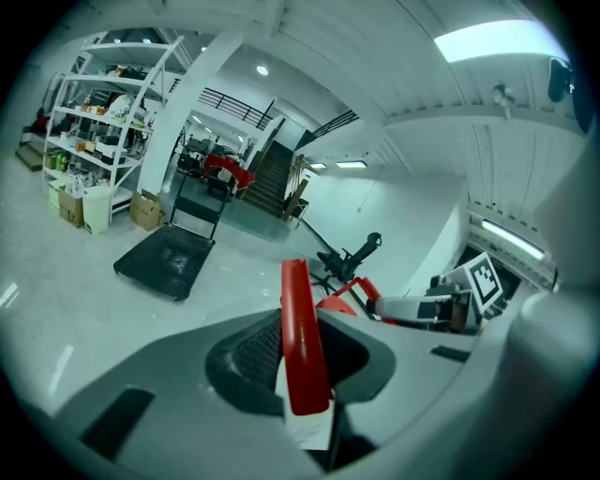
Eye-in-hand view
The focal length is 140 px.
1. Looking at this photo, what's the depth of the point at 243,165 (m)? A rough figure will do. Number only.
2.8
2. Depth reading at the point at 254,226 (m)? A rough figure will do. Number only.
2.3
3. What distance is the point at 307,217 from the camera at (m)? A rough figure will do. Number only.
5.5
